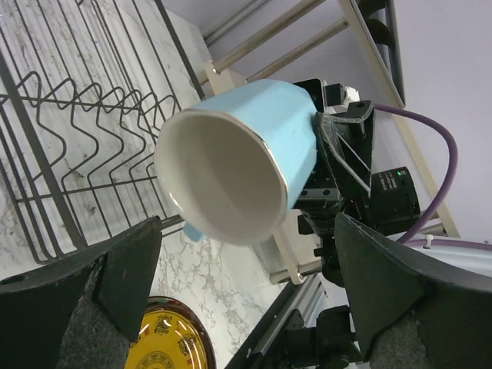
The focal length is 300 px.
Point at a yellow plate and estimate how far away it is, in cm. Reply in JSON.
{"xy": [173, 341], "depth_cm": 34.5}
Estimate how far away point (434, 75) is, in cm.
70.6
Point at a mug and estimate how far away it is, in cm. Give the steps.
Position in the image: (234, 157)
Opposite edges: (167, 196), (315, 139)
Size in pixels = sqrt((315 - 167)^2 + (196 - 139)^2) = 159 px
Actual size: about 9.7 cm
Distance from the camera = focal length * actual size / size in pixels = 300 * 9.7 / 159 = 18.3 cm
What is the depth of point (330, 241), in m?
0.350
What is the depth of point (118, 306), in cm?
10.1
